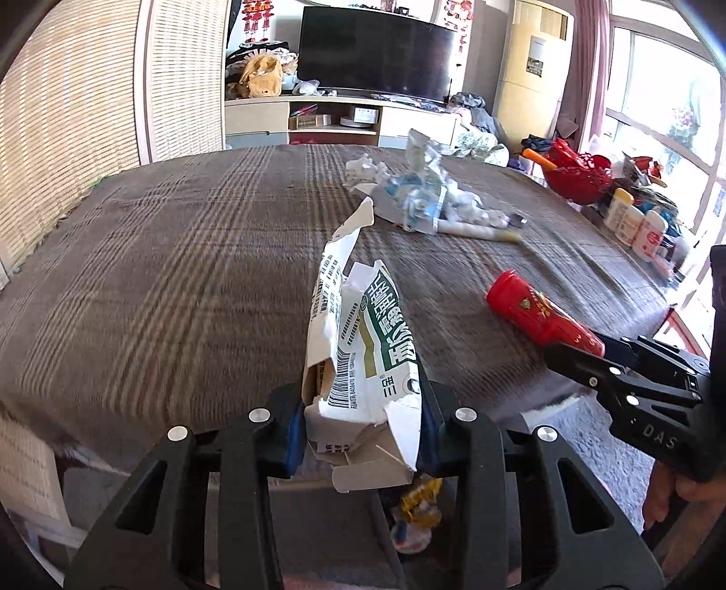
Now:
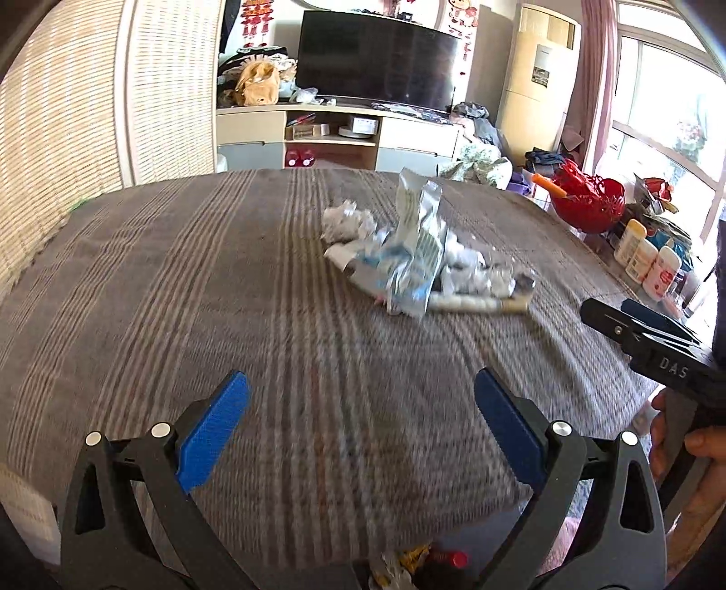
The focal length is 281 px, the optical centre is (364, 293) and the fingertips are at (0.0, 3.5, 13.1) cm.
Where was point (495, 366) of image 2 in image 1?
[497, 271]
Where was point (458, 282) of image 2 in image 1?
[460, 214]
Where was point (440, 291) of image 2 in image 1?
[446, 219]
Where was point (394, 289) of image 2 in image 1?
[409, 210]
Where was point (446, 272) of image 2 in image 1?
[449, 206]
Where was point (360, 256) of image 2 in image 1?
[380, 187]
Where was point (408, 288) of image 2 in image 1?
[420, 209]
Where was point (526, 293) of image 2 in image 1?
[518, 229]
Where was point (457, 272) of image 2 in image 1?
[459, 208]
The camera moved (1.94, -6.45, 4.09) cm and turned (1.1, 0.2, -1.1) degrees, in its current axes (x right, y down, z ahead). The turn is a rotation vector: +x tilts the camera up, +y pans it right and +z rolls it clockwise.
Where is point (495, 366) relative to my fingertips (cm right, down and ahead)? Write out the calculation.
In image 1: (497, 271)
Lens distortion: too large to triangulate
Depth ≈ 18.1 cm
Right of the camera ≈ 9.5 cm
Down from the camera ≈ 5.3 cm
From the fingertips = (right, down, depth) − fingertips = (9.5, 5.3, 18.1) − (0.0, 3.5, 13.1) = (9.5, 1.8, 5.0) cm
If I closed now, would that point be between the fingertips? no
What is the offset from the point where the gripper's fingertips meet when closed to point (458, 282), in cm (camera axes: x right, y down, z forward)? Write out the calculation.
In image 1: (460, 214)
Lens distortion: too large to triangulate
Depth ≈ 22.4 cm
Right of the camera ≈ 7.9 cm
Down from the camera ≈ -0.9 cm
From the fingertips = (right, down, depth) − fingertips = (7.9, -0.9, 22.4) − (0.0, 3.5, 13.1) = (7.9, -4.4, 9.3) cm
If I closed now, would that point be between the fingertips? no
